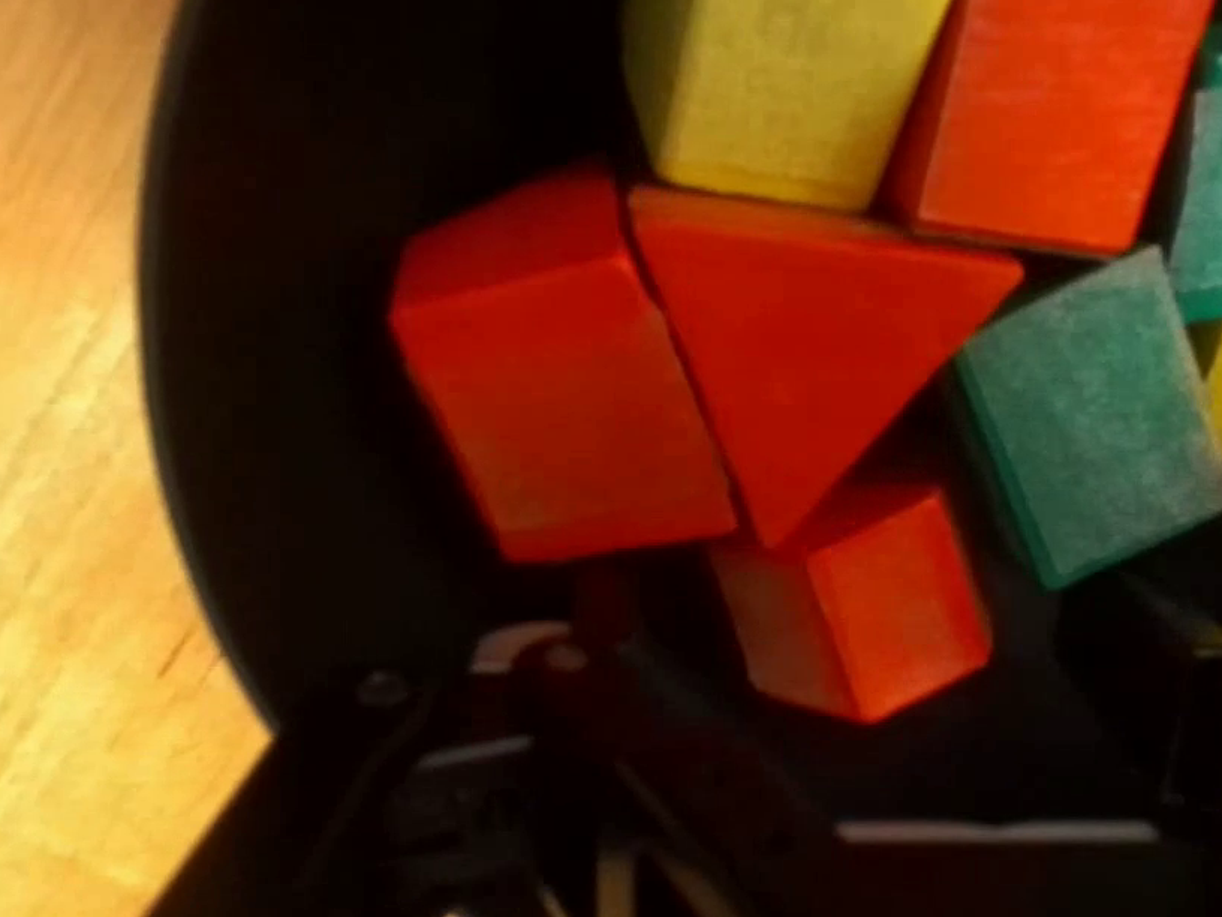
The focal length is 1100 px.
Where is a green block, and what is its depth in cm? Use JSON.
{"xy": [1098, 406], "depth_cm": 13.7}
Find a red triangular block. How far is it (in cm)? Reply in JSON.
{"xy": [812, 337], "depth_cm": 12.4}
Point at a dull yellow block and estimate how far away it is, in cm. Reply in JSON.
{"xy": [807, 86], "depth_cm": 11.4}
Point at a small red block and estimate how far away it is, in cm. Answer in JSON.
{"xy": [873, 607], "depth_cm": 14.2}
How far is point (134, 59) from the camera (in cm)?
15.5
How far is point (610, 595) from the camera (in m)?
0.138
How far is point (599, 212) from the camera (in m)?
0.125
